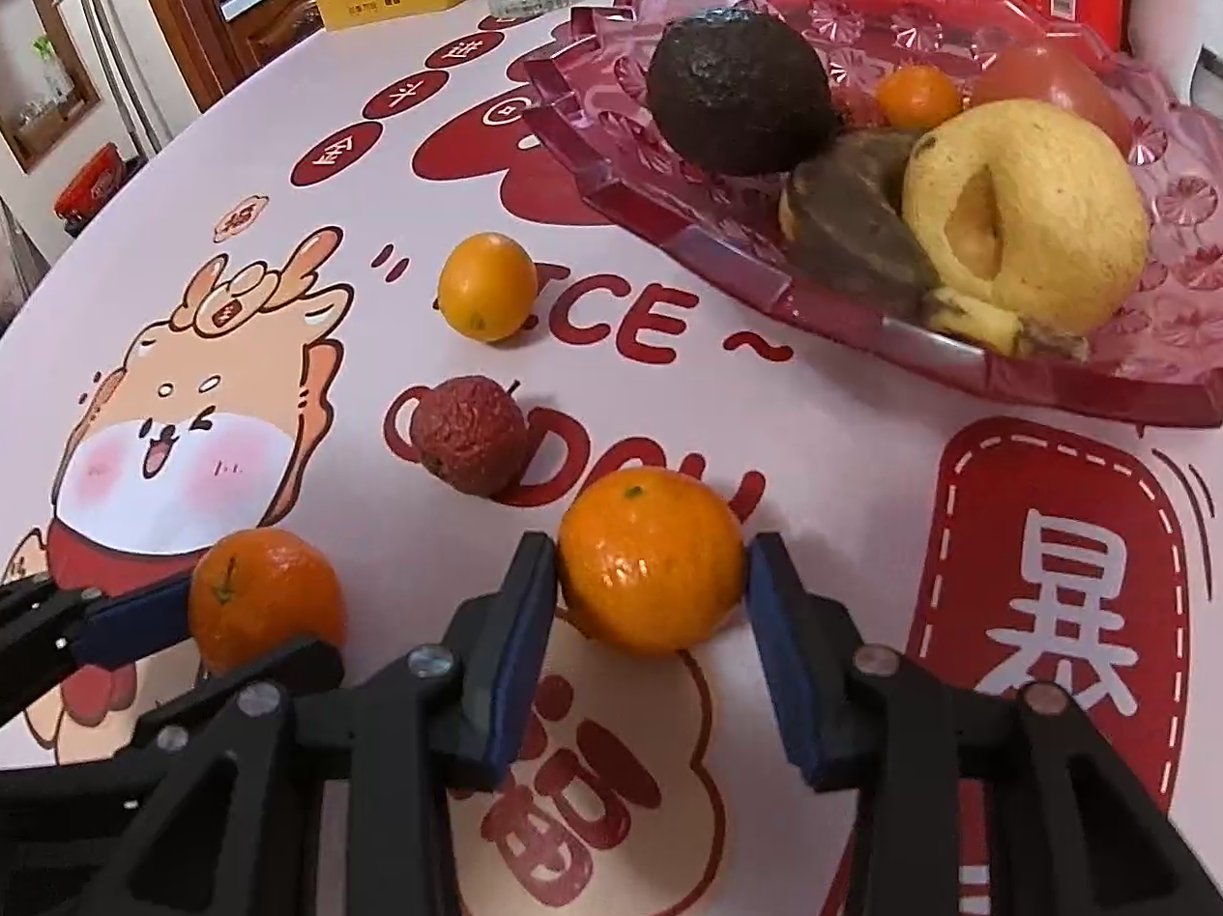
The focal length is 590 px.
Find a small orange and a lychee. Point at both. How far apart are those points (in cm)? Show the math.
Small orange: at (486, 288), depth ≈ 16.8 cm
Lychee: at (465, 439), depth ≈ 13.9 cm
Gap in the image plane ≈ 4.2 cm
Depth gap = 16.8 - 13.9 = 2.9 cm
Distance = sqrt(gap in the image plane^2 + depth gap^2) = sqrt(4.2^2 + 2.9^2) = 5.1 cm
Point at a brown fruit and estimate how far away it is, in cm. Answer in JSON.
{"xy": [850, 221], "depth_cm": 13.9}
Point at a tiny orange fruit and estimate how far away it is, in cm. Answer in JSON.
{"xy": [917, 96], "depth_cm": 20.1}
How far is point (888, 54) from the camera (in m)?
0.236
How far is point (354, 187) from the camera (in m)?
0.259
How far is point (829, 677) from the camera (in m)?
0.076
